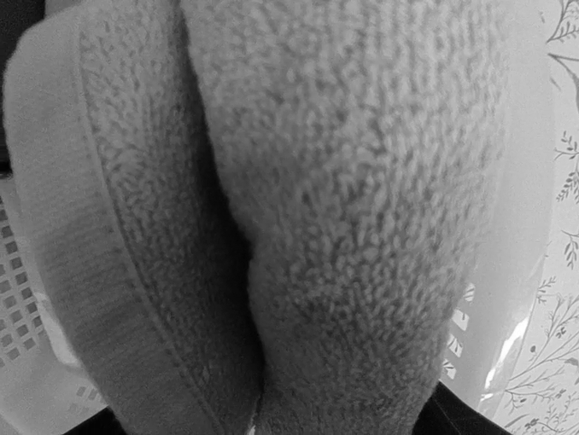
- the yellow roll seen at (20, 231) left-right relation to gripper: Left
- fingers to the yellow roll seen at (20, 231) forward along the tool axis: 0.047 m
